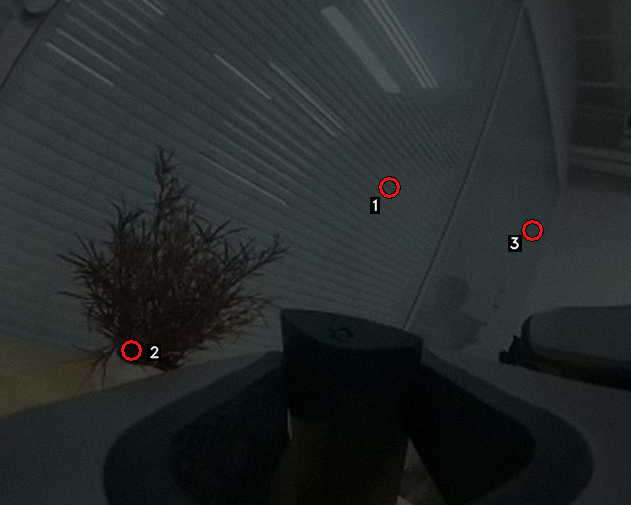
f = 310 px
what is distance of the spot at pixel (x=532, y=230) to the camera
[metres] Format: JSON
{"result_m": 1.987}
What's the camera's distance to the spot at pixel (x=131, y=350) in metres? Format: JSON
{"result_m": 0.303}
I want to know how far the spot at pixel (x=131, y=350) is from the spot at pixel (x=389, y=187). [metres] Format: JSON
{"result_m": 0.640}
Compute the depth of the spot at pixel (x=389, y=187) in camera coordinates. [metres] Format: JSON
{"result_m": 0.750}
